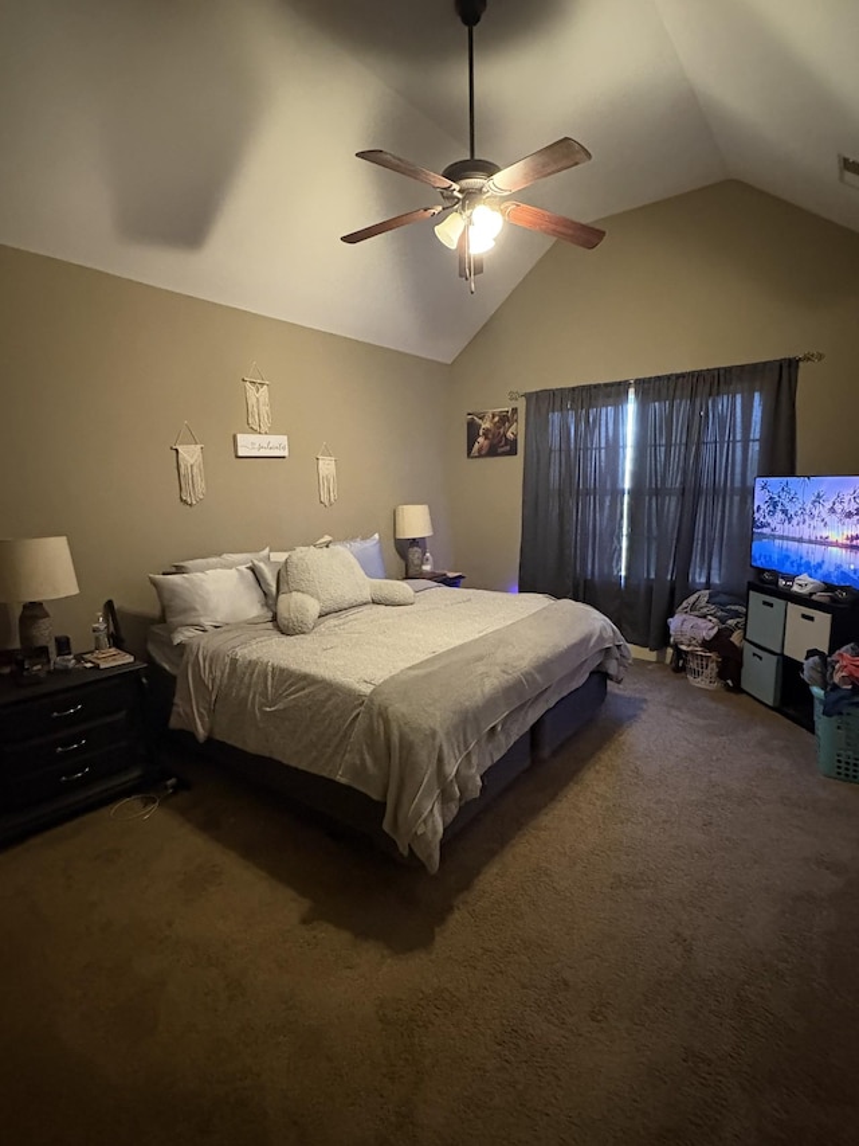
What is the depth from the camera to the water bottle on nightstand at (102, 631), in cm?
273.8
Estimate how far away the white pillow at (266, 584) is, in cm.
327.3
